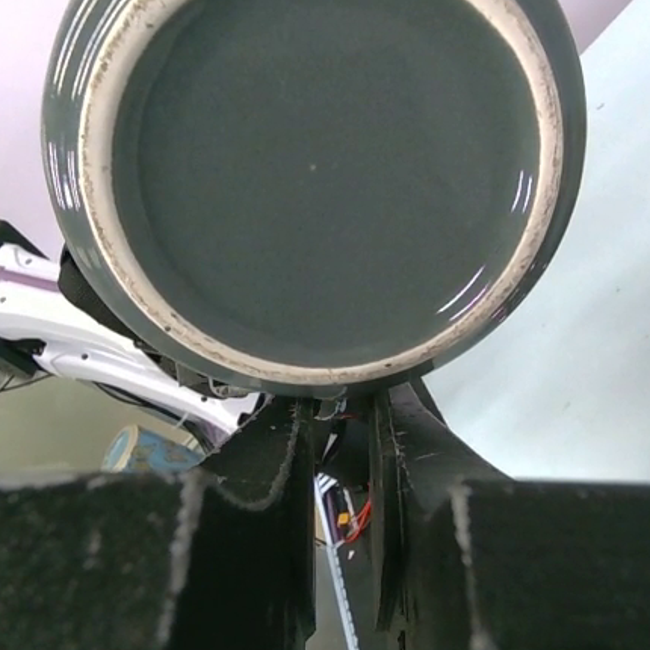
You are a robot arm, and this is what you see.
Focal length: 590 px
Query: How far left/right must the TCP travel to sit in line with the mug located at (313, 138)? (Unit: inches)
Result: left by 0.2
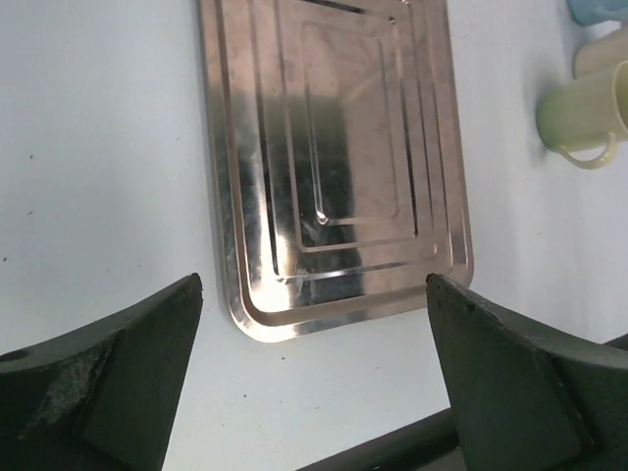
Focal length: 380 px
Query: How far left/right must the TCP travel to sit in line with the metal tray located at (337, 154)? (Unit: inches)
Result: right by 0.8
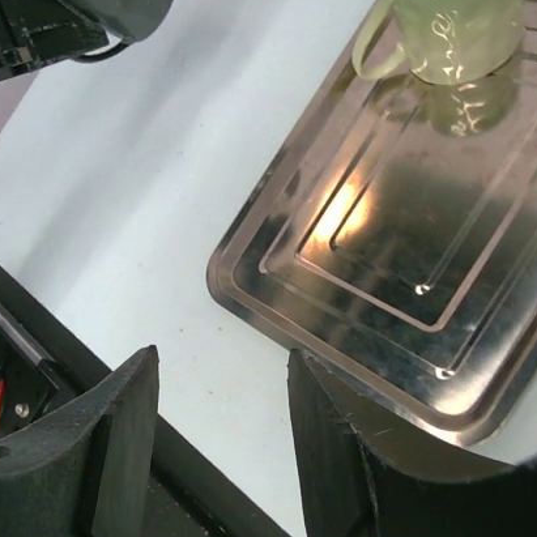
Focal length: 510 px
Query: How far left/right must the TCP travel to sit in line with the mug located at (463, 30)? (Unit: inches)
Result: right by 6.5
